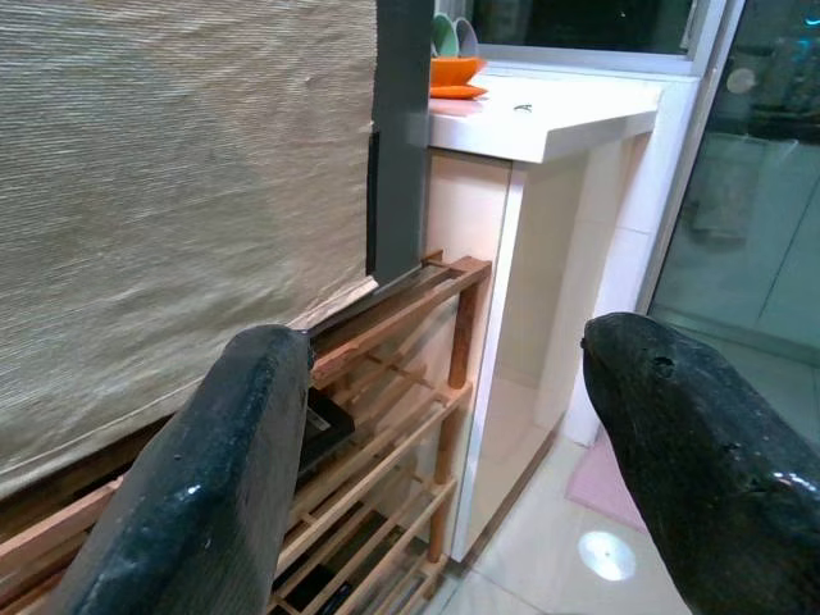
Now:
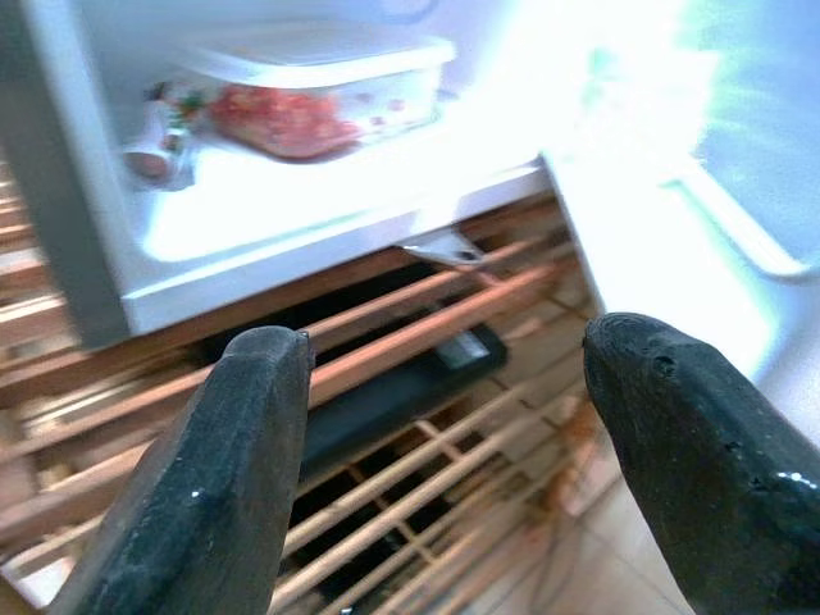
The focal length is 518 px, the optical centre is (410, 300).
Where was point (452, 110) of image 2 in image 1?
hidden
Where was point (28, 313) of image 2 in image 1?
out of view
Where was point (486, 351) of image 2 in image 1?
[329, 425]
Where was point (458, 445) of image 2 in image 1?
[311, 511]
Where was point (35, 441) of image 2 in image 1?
out of view
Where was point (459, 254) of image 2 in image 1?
hidden
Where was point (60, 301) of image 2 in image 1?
out of view
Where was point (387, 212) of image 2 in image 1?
hidden
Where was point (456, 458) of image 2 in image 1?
[313, 520]
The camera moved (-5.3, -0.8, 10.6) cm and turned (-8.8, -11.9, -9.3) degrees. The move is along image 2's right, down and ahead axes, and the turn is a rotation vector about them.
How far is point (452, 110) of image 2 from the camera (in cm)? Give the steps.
In image 1: hidden, so can't triangulate
Estimated depth ~ 43.8 cm
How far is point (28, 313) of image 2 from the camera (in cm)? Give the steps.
In image 1: out of view, so can't triangulate
Estimated depth ~ 26.1 cm
